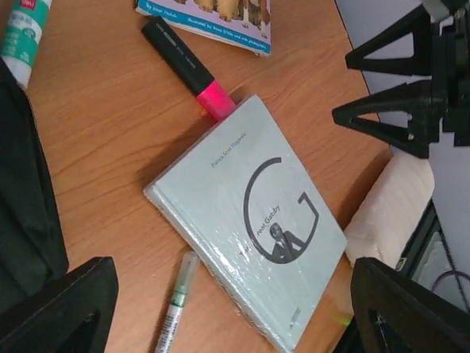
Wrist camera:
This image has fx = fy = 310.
**Question:** How far past the fingertips, in the pointing direction, is the pale Great Gatsby book at (247,219)?
a. 0.022 meters
b. 0.166 meters
c. 0.085 meters
d. 0.043 meters
**Answer:** b

**Question:** How far do the fingertips need to slide left or right to match up with the pale Great Gatsby book at (247,219)?
**Answer:** 0.012 meters right

